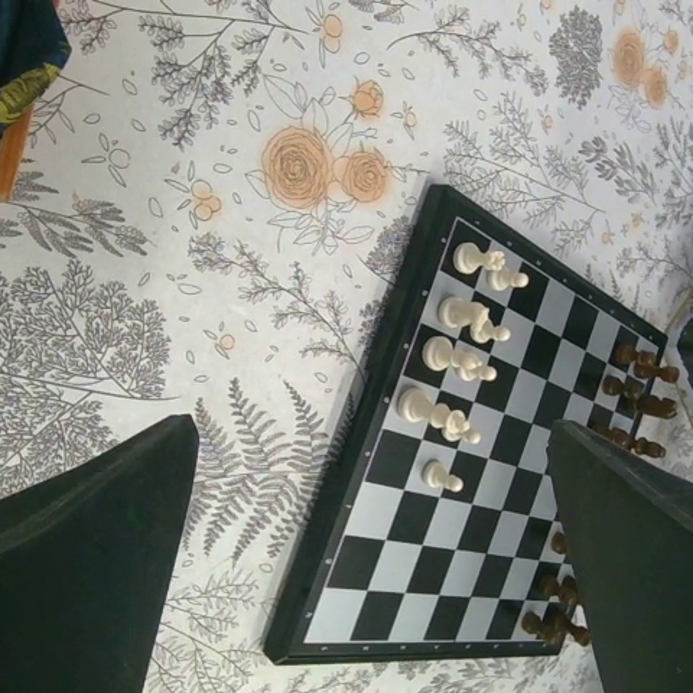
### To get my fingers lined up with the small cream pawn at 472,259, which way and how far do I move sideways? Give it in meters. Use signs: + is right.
0.052

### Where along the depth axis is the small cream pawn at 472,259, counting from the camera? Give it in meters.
0.355

